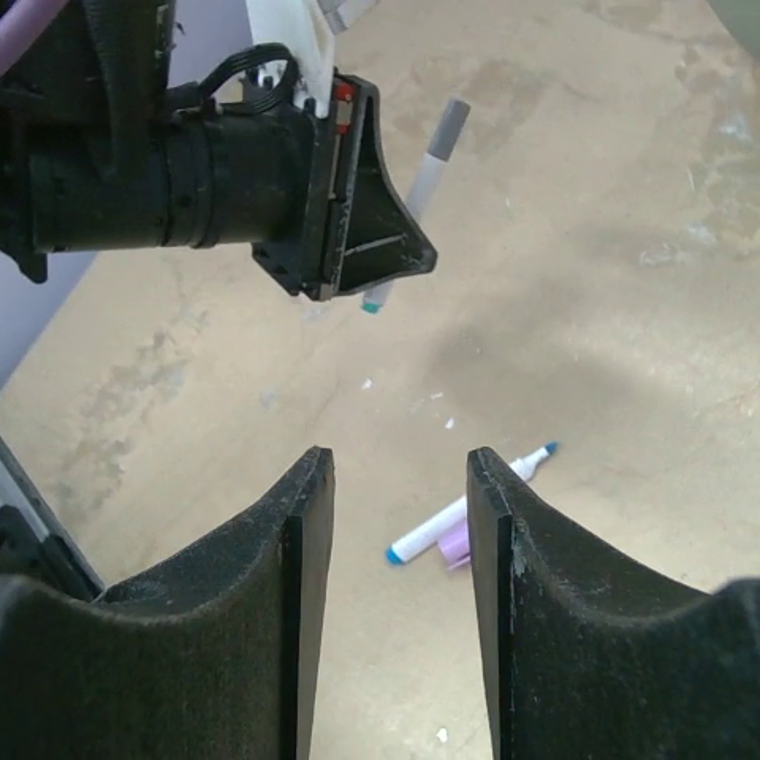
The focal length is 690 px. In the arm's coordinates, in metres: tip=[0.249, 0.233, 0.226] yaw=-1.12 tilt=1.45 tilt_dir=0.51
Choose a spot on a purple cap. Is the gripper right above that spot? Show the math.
Purple cap: at (452, 542)
Spot straight below the gripper: (638, 632)
Gap right in the image ≈ -0.079 m
Gap up in the image ≈ 0.050 m
Image right, in the arm's axes = (cos(yaw), sin(yaw)) = (cos(-1.12), sin(-1.12)) = (0.436, -0.900)
Image up, in the arm's axes = (-sin(yaw), cos(yaw)) = (0.900, 0.436)
Move = gap right * image right + gap up * image up = -0.079 * (0.436, -0.900) + 0.050 * (0.900, 0.436) = (0.011, 0.093) m
Target = tip + move = (0.249, 0.233) + (0.011, 0.093) = (0.260, 0.326) m
Distance to move = sqrt(0.011^2 + 0.093^2) = 0.094 m
Lined up (within 0.02 m)? 0.094 >= 0.02, so no
